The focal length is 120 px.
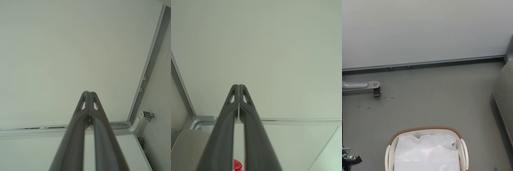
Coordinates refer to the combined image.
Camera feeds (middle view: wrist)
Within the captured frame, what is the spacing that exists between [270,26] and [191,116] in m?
0.917

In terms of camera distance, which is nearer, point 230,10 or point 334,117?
point 230,10

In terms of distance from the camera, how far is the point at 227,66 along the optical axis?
64.6 cm

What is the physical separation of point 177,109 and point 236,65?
1.733ft

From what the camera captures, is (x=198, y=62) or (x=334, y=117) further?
(x=334, y=117)

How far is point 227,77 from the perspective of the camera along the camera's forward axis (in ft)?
2.263

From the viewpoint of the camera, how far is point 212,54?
1.964 ft

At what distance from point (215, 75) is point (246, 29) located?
0.317 meters

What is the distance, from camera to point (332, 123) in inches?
36.86

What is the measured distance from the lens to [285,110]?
2.868 feet

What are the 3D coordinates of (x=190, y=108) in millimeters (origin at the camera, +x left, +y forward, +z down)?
(554, 897, 196)

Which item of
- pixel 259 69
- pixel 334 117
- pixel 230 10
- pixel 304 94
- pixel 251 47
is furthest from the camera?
pixel 334 117

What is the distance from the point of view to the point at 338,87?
764 millimetres

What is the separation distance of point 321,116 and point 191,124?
981 mm

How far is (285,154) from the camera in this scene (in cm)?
119.3

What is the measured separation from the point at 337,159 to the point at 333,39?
3.987ft

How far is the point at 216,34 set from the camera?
0.543 metres

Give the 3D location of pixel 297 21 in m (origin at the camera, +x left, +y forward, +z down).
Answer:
(-0.183, 0.543, -0.287)

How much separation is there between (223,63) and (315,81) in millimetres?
544

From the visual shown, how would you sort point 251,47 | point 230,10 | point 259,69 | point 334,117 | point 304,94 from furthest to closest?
point 334,117 > point 304,94 > point 259,69 > point 251,47 > point 230,10

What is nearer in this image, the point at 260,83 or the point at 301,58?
the point at 301,58

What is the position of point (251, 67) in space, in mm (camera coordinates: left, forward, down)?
(30, 661, -104)

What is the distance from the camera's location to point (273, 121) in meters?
0.930
